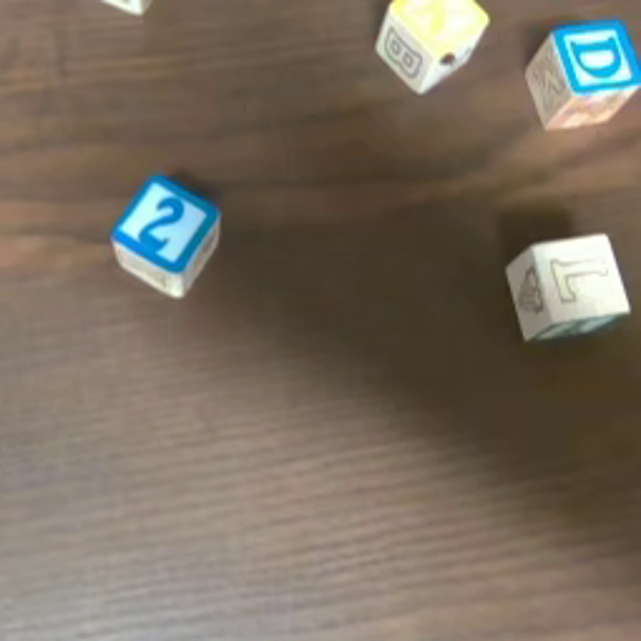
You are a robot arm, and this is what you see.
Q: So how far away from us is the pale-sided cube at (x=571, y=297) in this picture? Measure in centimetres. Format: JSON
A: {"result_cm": 29.0}
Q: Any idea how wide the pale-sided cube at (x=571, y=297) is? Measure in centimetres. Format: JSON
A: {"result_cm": 3.8}
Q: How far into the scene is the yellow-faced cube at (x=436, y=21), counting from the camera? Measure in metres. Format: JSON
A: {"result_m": 0.324}
